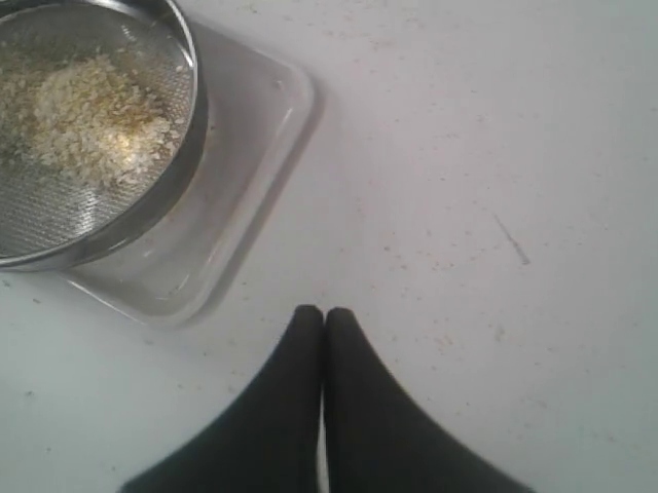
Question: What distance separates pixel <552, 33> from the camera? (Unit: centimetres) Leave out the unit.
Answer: 35.5

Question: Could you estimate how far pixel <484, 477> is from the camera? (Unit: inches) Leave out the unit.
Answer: 2.4

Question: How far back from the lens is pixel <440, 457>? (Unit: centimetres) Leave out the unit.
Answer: 6.5

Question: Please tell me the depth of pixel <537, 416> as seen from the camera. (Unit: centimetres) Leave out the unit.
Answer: 28.3

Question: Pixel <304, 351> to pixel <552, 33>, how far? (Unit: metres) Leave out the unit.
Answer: 0.341

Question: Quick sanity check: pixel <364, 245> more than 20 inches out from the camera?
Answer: No.

